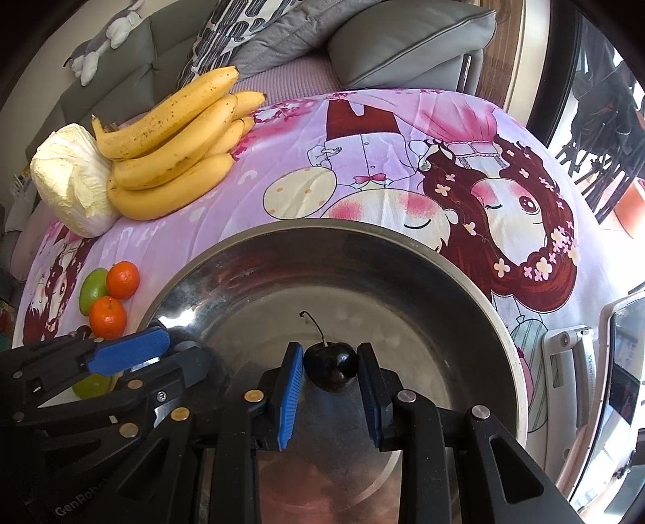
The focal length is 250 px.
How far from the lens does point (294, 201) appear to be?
0.183 meters

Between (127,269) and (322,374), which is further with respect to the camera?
(127,269)

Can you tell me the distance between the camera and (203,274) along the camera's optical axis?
0.471ft

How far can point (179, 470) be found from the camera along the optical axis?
0.137 feet

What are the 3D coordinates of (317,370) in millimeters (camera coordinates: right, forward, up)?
(-5, 111, -40)

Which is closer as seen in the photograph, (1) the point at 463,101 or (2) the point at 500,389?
(2) the point at 500,389

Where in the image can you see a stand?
(568,389)

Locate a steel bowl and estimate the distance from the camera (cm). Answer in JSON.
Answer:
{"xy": [323, 224], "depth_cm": 13.8}

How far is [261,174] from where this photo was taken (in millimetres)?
212

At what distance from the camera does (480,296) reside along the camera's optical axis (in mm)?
106

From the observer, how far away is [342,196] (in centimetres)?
17.8

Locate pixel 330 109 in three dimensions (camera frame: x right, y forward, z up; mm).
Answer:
(4, 257, 222)

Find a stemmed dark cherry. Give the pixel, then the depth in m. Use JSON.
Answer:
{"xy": [331, 365], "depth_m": 0.109}

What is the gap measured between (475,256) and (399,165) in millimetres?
104

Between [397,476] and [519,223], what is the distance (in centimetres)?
19.6

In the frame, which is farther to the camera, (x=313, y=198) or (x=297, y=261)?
(x=313, y=198)

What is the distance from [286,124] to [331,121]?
2.21 inches

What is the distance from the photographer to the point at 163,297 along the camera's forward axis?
136 mm

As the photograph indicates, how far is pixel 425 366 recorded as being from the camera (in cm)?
12.5

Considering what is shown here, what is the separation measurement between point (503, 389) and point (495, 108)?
39.2 cm
